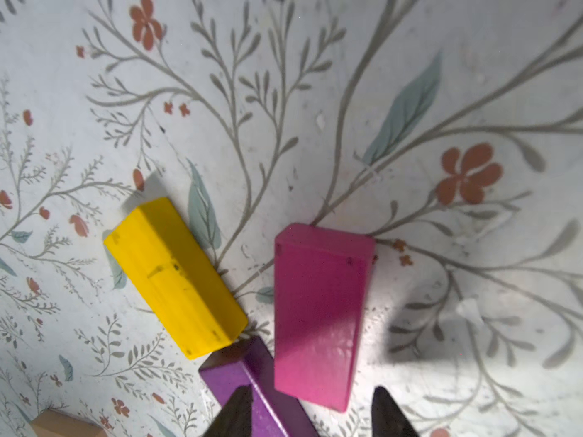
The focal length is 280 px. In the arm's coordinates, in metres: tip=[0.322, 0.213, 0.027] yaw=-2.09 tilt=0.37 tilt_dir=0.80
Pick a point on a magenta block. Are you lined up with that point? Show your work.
Magenta block: pixel (324, 260)
Where the gripper would land: (319, 393)
Offset right in the image ~ 0.001 m
Offset up in the image ~ 0.049 m
Image right, in the arm's axes = (cos(yaw), sin(yaw)) = (cos(-2.09), sin(-2.09)) = (-0.496, -0.868)
Image up, in the arm's axes = (-sin(yaw), cos(yaw)) = (0.868, -0.496)
Move = offset right * image right + offset up * image up = 0.001 * (-0.496, -0.868) + 0.049 * (0.868, -0.496) = (0.042, -0.025) m
Goal = tip + move = (0.322, 0.213) + (0.042, -0.025) = (0.364, 0.188) m
Distance to move = sqrt(0.042**2 + (-0.025)**2) = 0.049 m
Lined up (within 0.02 m)? 0.049 >= 0.02, so no
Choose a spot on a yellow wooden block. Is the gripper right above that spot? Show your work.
Yellow wooden block: pixel (152, 246)
Where the gripper would land: (319, 393)
Offset right in the image ~ -0.066 m
Offset up in the image ~ 0.043 m
Image right, in the arm's axes = (cos(yaw), sin(yaw)) = (cos(-2.09), sin(-2.09)) = (-0.496, -0.868)
Image up, in the arm's axes = (-sin(yaw), cos(yaw)) = (0.868, -0.496)
Move = offset right * image right + offset up * image up = -0.066 * (-0.496, -0.868) + 0.043 * (0.868, -0.496) = (0.070, 0.036) m
Goal = tip + move = (0.322, 0.213) + (0.070, 0.036) = (0.392, 0.249) m
Distance to move = sqrt(0.070**2 + 0.036**2) = 0.079 m
Lined up (within 0.02 m)? 0.079 >= 0.02, so no
